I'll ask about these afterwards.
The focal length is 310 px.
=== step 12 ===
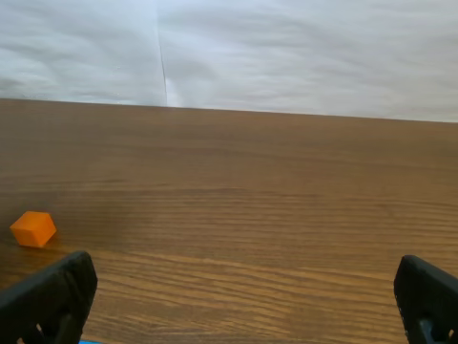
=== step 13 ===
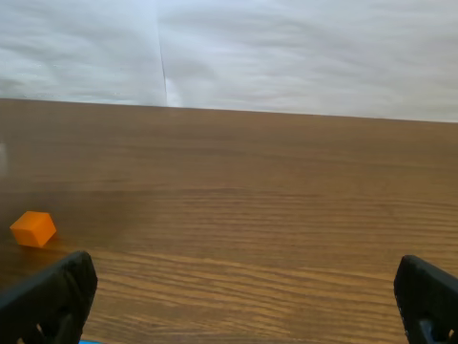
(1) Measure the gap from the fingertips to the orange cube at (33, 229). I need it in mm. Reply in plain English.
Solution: Approximately 309 mm.
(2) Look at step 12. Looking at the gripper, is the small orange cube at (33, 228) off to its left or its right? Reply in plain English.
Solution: Looks like left.
